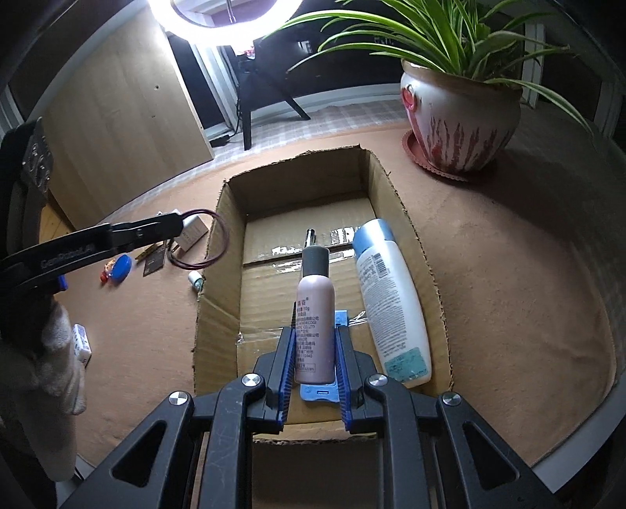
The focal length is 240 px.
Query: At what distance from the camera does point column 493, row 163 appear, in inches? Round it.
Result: The camera sees point column 493, row 163 at a depth of 11 inches.
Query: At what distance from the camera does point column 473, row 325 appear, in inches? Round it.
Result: The camera sees point column 473, row 325 at a depth of 7 inches.
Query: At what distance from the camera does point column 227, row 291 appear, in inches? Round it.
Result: The camera sees point column 227, row 291 at a depth of 9 inches.
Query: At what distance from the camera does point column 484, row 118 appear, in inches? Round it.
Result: The camera sees point column 484, row 118 at a depth of 7 inches.
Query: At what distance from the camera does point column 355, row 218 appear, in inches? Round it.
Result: The camera sees point column 355, row 218 at a depth of 10 inches.
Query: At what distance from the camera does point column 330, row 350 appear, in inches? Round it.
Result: The camera sees point column 330, row 350 at a depth of 4 inches.
